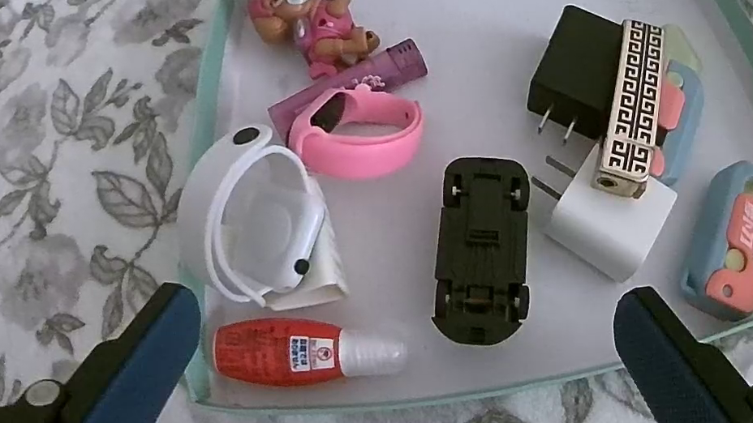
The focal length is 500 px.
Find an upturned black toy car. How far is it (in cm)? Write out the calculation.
Pixel: (481, 248)
Opposite edges: (437, 250), (526, 253)
Size in pixels = √((526 - 437)² + (253 - 250)²) = 89 px
True size ≈ 3.4 cm
Depth = focal length × true size / size in pixels = 500 × 3.4 / 89 = 19.1 cm
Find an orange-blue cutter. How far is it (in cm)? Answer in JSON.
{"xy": [735, 240], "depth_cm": 17.3}
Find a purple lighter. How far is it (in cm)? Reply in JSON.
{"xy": [350, 82], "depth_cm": 23.8}
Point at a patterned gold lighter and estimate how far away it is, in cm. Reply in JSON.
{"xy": [631, 106], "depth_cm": 18.3}
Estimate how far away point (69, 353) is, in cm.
19.8
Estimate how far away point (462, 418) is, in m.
0.17
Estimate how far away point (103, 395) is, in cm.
6.5
